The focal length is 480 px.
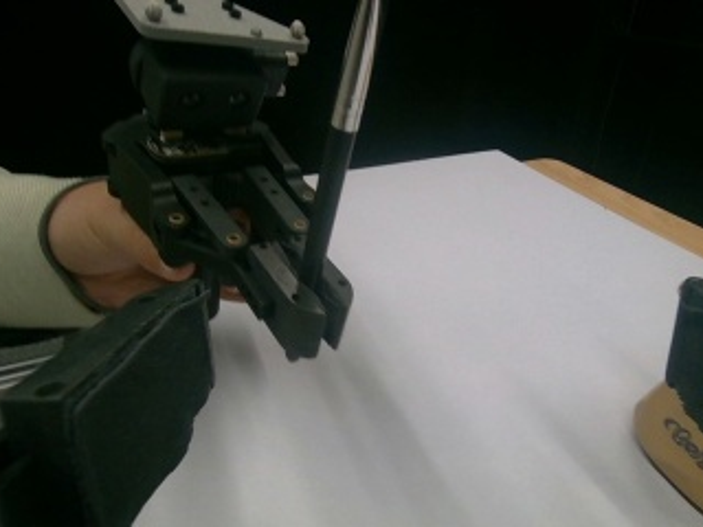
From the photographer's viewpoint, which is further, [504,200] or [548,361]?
[504,200]

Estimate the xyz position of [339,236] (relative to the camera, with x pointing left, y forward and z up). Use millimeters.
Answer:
(10, 442, 25)

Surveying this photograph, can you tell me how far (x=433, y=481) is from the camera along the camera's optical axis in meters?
0.230

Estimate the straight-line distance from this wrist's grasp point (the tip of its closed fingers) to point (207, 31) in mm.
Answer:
129

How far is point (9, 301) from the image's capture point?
272mm

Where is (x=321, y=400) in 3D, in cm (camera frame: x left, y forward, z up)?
(1.6, 27.6, -7.9)

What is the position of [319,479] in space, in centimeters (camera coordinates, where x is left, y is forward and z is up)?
(1.5, 23.4, -10.5)

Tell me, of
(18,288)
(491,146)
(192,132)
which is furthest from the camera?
(491,146)

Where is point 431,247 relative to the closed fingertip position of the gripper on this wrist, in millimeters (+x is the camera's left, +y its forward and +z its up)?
(-53, 313, 21)

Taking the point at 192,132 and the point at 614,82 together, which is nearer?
the point at 192,132

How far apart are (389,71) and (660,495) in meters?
1.233

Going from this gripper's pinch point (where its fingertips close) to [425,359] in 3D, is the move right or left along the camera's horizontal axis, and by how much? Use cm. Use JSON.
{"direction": "right", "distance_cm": 2.8}

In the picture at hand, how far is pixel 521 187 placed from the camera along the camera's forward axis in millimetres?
540

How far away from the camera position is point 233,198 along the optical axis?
0.735ft

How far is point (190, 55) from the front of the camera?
7.40 inches

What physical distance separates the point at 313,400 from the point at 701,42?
1.419 meters

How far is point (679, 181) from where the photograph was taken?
1327 mm

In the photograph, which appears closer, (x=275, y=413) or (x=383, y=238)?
(x=275, y=413)

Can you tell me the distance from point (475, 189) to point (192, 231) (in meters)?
0.408

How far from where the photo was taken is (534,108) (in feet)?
4.829

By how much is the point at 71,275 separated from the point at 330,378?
0.489 feet

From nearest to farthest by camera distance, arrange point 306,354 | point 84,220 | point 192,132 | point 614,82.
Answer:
point 306,354, point 192,132, point 84,220, point 614,82

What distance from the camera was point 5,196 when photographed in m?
0.262

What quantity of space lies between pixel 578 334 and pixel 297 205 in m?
0.225

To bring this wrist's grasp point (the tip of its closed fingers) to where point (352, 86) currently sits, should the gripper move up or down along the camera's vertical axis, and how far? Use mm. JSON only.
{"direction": "up", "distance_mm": 50}

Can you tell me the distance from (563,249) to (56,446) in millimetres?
430

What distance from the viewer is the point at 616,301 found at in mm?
351
